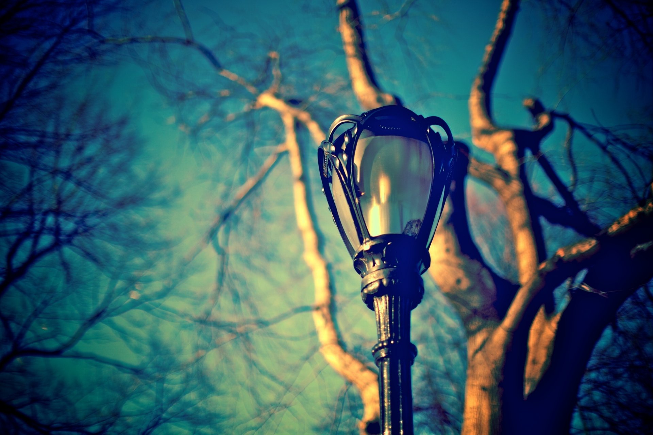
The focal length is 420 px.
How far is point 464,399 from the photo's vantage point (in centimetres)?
272

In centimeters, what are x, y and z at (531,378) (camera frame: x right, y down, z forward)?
(121, 95, 248)

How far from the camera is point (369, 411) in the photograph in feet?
9.38

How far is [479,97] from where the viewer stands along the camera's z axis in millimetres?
4250

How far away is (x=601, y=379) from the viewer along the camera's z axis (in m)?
3.05

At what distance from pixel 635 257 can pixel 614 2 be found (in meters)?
2.24

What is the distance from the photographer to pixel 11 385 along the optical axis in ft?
11.3

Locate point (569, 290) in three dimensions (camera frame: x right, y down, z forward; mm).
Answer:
(1456, 439, 2516)

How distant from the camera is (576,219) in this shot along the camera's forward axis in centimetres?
326

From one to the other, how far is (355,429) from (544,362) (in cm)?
201

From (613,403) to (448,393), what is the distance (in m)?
1.20

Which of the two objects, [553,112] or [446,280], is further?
[553,112]

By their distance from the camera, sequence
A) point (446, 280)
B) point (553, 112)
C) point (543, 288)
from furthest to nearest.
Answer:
point (553, 112) > point (446, 280) > point (543, 288)

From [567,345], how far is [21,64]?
16.8 ft

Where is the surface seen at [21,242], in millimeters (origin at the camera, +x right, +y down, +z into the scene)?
(-2724, 220, 3752)

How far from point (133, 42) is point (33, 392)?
4.07m

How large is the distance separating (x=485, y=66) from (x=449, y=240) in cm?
230

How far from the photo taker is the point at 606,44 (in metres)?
3.40

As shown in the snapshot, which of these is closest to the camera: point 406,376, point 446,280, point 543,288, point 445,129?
point 406,376

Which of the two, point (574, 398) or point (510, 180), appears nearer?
point (574, 398)

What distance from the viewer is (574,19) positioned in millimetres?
3627

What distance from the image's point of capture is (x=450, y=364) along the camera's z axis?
380 centimetres

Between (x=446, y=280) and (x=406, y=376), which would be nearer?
(x=406, y=376)
